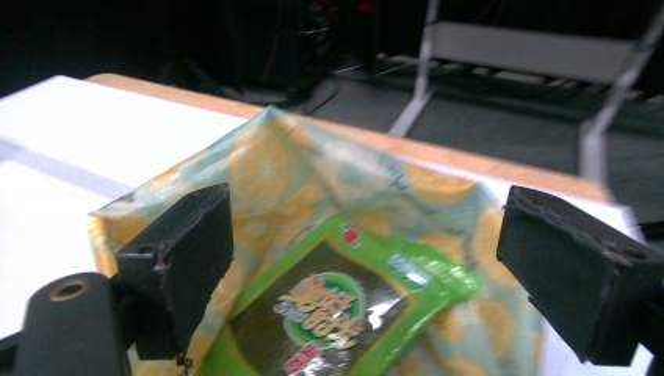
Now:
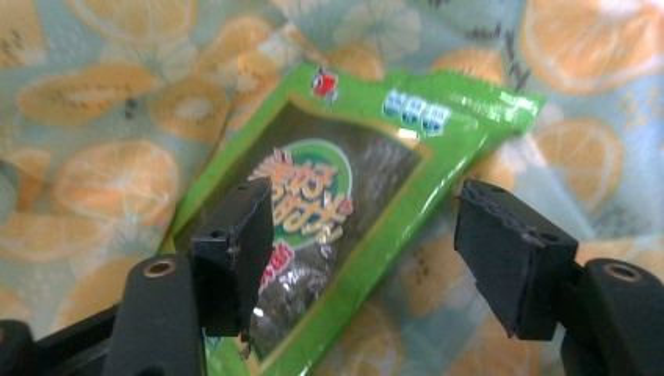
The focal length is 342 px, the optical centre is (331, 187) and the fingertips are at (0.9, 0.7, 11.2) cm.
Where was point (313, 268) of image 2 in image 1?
[333, 364]
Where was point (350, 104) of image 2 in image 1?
[366, 254]
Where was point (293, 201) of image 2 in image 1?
[321, 314]
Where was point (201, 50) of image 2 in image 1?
[279, 203]
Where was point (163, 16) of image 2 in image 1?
[269, 188]
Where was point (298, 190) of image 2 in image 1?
[325, 307]
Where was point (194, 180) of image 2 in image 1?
[249, 281]
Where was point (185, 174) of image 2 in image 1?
[245, 277]
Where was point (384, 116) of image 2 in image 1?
[388, 269]
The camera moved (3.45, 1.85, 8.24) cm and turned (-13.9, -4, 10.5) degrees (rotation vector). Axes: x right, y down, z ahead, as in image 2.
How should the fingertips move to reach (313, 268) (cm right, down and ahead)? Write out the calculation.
In image 1: (333, 364)
Lens distortion: small
Without the rotation = (333, 364) rotated by (13.9, 4, -10.5) degrees = (378, 265)
Shift in x = 378 - 313 = 65 px
Pixels from centre = 378 - 331 = 47 px
Depth = (focal length * move right - pixels from centre * move ahead) / shift = (342 * 3.45 - 47 * 8.24) / 65 = (1179.9 - 387.28) / 65 = 792.62 / 65 = 12.2 cm
Right of the camera = (x - centre x) * depth / focal length = (313 - 331) * 12.2 / 342 = -0.6 cm
Down from the camera = (y - centre y) * depth / focal length = (268 - 187) * 12.2 / 342 = 2.9 cm
Offset = (right, down, depth) - fingertips = (-0.6, 2.9, 12.2) - (0.9, 0.7, 11.2) = (-1.5, 2.2, 1.0) cm
Between the fingers? no
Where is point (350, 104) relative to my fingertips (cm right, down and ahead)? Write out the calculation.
In image 1: (366, 254)
Lens distortion: small
Without the rotation = (366, 254) rotated by (13.9, 4, -10.5) degrees = (394, 161)
Shift in y = 161 - 104 = 57 px
Pixels from centre = 161 - 187 = -26 px
Depth = (focal length * move down - pixels from centre * move ahead) / shift = (342 * 1.85 - (-26) * 8.24) / 57 = (632.7 - (-214.24)) / 57 = 846.94 / 57 = 14.9 cm
Right of the camera = (x - centre x) * depth / focal length = (350 - 331) * 14.9 / 342 = 0.8 cm
Down from the camera = (y - centre y) * depth / focal length = (104 - 187) * 14.9 / 342 = -3.6 cm
Offset = (right, down, depth) - fingertips = (0.8, -3.6, 14.9) - (0.9, 0.7, 11.2) = (-0.1, -4.3, 3.7) cm
Between the fingers? no
